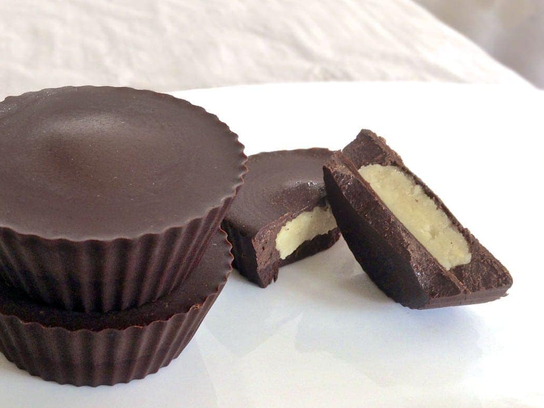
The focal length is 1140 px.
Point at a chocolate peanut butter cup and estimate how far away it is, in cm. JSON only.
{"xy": [93, 192], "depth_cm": 18.1}
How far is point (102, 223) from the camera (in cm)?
17.7
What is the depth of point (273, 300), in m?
0.225
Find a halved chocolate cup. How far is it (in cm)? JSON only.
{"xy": [395, 238], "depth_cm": 21.7}
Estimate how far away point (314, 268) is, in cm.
23.5
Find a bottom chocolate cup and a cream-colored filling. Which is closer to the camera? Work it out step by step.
Bottom chocolate cup: pixel (88, 331), depth: about 18.9 cm
Cream-colored filling: pixel (418, 213), depth: about 22.8 cm
Comparison: 18.9 < 22.8
Closer: bottom chocolate cup
